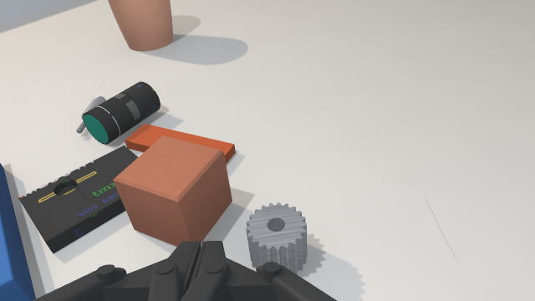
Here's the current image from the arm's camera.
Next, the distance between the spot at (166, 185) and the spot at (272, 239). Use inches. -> 2
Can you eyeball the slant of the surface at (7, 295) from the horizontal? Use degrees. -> 90
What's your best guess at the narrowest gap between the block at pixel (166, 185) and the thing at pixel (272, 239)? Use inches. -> 1
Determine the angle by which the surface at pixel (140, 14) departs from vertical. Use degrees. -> 5
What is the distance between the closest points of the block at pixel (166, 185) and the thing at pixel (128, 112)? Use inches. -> 3
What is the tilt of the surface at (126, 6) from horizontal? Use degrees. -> 87
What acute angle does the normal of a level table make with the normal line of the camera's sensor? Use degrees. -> 52
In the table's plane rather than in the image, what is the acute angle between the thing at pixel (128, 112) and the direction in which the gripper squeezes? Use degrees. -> 57
